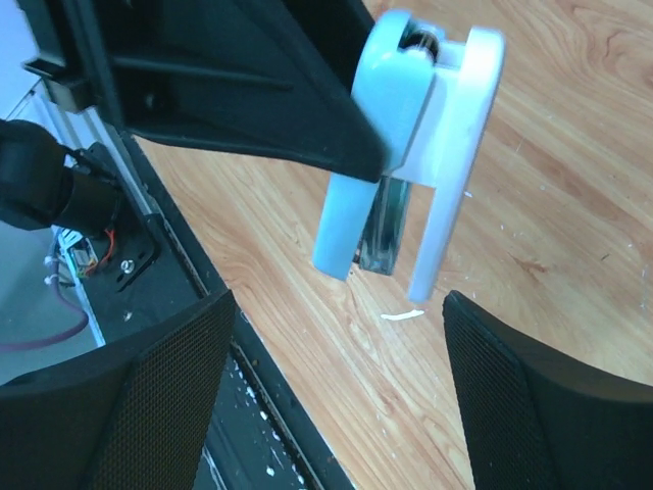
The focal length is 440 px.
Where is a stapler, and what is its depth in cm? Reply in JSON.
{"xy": [427, 79], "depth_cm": 11.2}
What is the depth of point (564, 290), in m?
0.297
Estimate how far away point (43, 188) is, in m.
0.394
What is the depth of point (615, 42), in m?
0.324
